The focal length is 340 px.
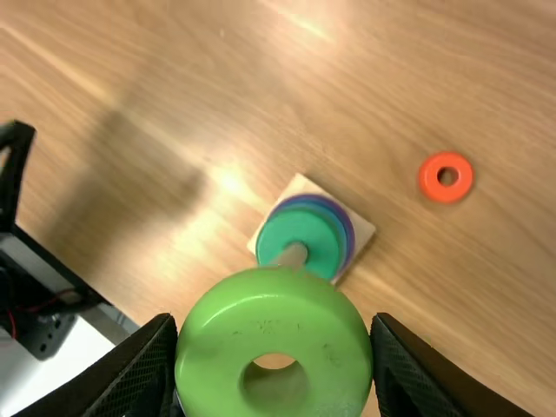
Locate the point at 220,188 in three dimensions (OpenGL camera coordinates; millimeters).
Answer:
(-51, 22, -332)

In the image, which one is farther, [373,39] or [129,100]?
[129,100]

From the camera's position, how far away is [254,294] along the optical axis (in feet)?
0.265

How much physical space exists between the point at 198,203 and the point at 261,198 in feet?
0.210

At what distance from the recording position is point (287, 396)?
0.090m

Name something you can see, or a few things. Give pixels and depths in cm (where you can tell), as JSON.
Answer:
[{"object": "round light green ring", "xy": [273, 308]}, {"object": "pale peg", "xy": [291, 254], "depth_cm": 19.6}]

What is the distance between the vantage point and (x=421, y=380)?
0.062m

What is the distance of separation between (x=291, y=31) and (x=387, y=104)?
0.371 ft

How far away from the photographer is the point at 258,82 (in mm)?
322

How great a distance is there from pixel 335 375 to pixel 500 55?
31.8cm

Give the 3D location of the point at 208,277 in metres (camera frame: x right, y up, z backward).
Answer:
(-0.063, -0.067, -0.336)

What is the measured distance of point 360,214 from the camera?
30.8 centimetres

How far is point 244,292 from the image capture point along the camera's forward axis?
0.082m

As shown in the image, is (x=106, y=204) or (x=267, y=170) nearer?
(x=267, y=170)

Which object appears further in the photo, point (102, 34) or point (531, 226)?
point (102, 34)

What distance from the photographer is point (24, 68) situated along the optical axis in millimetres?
369

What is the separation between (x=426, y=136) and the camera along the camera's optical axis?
0.296 metres

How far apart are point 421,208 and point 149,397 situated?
0.909 feet
